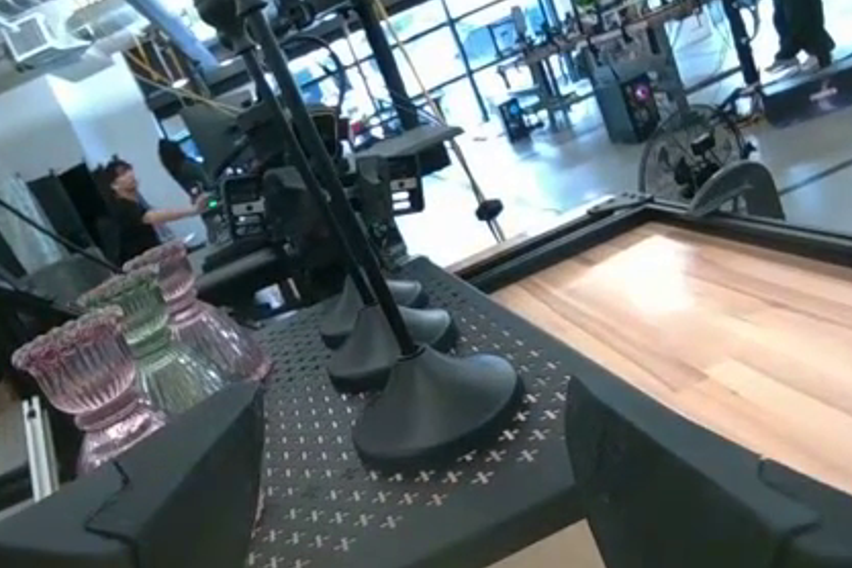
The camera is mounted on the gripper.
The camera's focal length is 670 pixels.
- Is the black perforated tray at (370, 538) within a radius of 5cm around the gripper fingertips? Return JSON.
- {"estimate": false}
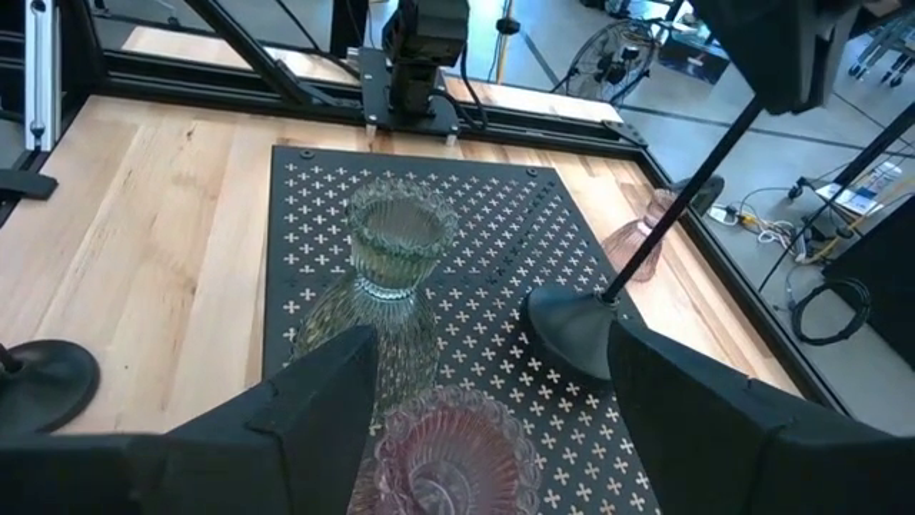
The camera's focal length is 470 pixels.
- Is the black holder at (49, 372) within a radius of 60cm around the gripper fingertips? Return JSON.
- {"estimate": true}
